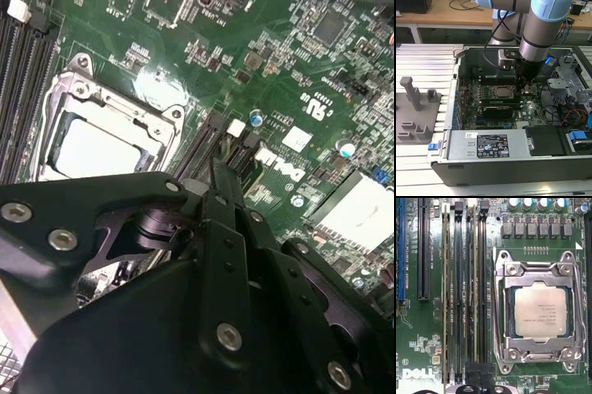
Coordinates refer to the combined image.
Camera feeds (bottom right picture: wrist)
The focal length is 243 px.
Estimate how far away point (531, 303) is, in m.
0.198
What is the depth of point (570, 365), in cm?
20.2
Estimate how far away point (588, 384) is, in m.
0.204
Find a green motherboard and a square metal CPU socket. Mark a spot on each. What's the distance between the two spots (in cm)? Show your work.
Green motherboard: at (428, 332), depth ≈ 20.0 cm
Square metal CPU socket: at (540, 314), depth ≈ 19.8 cm
Offset across the image ≈ 9.4 cm
Depth offset = 20.0 - 19.8 = 0.2 cm
Straight-line distance = √(offset across the image² + depth offset²) = √(9.4² + 0.2²) = 9.4 cm
